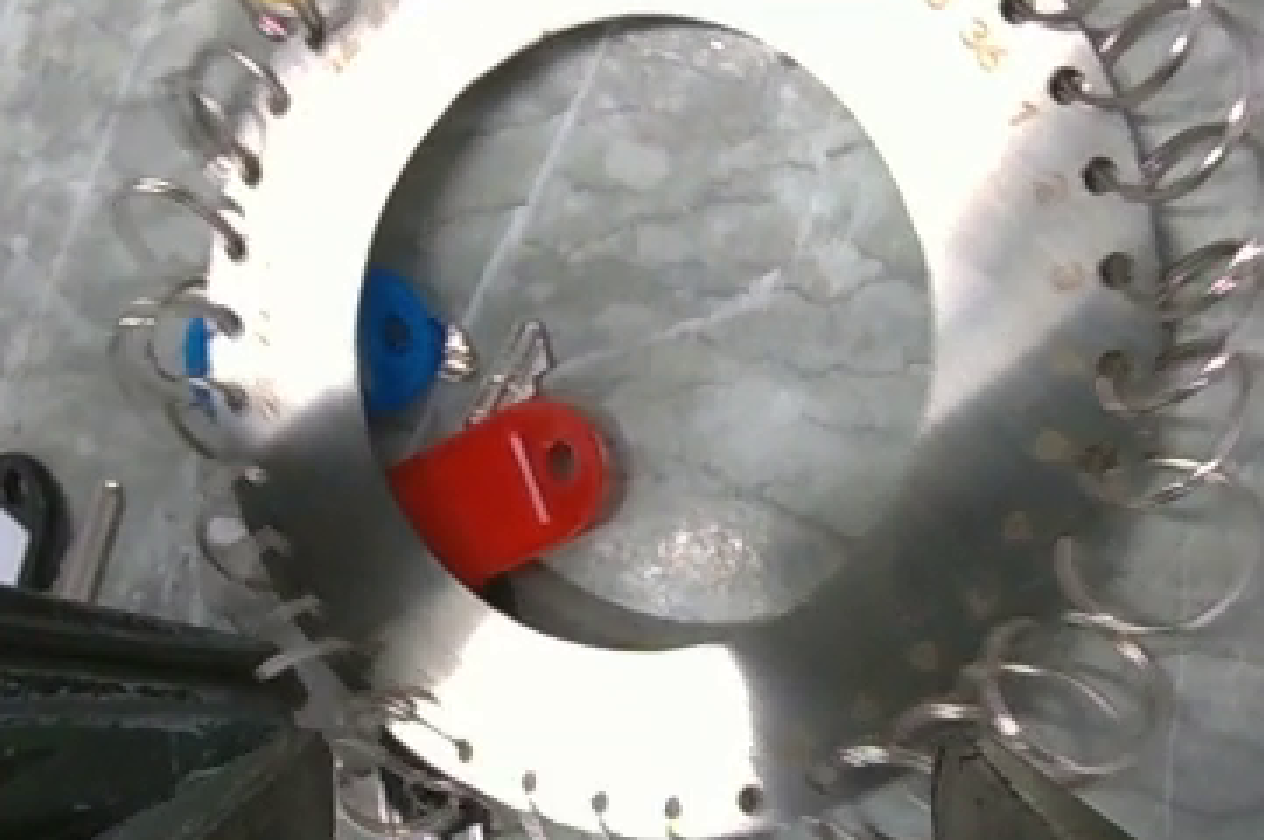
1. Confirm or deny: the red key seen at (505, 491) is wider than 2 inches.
No.
